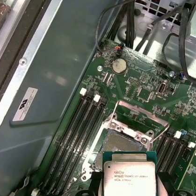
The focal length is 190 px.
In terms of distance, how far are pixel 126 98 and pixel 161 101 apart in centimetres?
4.8

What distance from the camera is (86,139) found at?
0.26m

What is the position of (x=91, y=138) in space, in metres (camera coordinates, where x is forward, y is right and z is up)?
(0.257, -0.008, -0.056)

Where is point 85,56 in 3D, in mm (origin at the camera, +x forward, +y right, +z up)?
(247, -16, 54)

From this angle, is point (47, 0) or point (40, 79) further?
point (40, 79)

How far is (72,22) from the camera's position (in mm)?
163

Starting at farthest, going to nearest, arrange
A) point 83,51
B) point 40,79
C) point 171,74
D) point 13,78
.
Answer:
point 171,74, point 83,51, point 40,79, point 13,78

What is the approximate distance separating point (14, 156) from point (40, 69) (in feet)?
0.31

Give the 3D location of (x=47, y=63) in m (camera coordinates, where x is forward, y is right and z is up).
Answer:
(0.158, -0.041, 0.029)

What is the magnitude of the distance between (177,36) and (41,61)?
209 mm

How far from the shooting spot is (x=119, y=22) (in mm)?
282

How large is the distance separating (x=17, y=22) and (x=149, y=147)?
0.28 metres

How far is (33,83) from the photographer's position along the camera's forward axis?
0.15 m

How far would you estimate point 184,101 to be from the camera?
0.802 ft

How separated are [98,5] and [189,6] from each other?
105 mm

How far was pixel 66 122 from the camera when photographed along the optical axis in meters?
0.26

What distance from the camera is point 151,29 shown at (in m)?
0.27

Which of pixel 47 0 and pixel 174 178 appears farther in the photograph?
pixel 174 178

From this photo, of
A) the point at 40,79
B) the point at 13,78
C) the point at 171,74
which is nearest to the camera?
the point at 13,78

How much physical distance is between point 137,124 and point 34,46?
176 millimetres

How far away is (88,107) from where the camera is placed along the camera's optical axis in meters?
0.26

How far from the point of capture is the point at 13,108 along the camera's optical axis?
0.14 m

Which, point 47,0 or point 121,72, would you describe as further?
point 121,72
